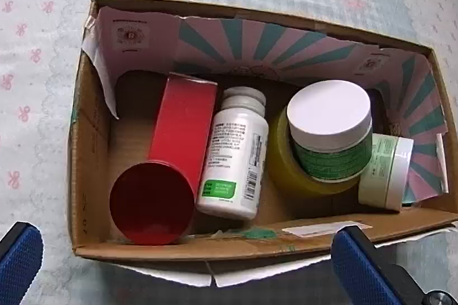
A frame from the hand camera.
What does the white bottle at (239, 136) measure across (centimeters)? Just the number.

4.6

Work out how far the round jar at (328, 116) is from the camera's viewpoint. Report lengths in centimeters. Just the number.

24.1

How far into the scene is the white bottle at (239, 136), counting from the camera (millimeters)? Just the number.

264

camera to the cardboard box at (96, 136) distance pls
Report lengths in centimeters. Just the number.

23.9

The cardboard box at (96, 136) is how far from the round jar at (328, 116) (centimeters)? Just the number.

17.0

